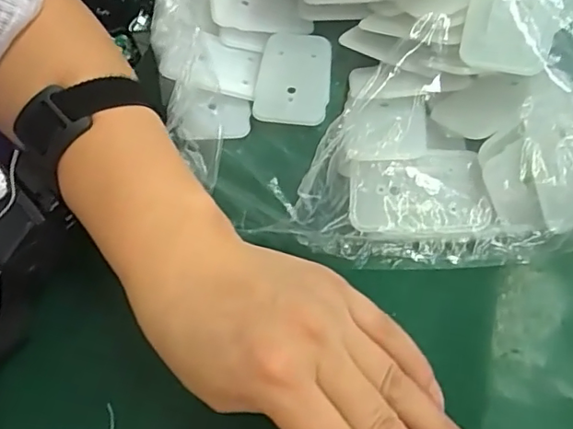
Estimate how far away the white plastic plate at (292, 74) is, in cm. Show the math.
Endpoints: (293, 34), (293, 125)
Real size: about 5.7 cm
Apparent size = 125 - 34 = 91 px
Focal length: about 540 px
Distance = focal length * real size / apparent size = 540 * 5.7 / 91 = 33.8 cm
